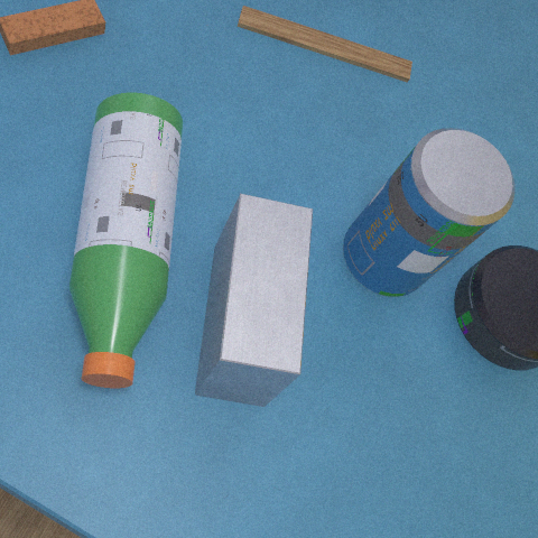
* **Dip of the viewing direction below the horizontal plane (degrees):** 62
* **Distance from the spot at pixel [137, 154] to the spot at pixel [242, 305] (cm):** 12.2
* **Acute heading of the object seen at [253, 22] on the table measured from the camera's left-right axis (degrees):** 11
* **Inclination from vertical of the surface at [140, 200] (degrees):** 80
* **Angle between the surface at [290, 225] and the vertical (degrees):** 90
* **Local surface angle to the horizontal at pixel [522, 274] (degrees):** 0
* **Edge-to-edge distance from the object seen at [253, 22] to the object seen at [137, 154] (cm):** 13.3
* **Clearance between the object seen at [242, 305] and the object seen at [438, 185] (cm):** 4.8
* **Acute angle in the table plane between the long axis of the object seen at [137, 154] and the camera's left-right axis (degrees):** 88
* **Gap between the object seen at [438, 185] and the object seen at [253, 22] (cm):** 13.2
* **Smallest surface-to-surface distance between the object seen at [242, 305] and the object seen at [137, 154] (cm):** 3.0
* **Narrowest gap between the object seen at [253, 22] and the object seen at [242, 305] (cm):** 19.3
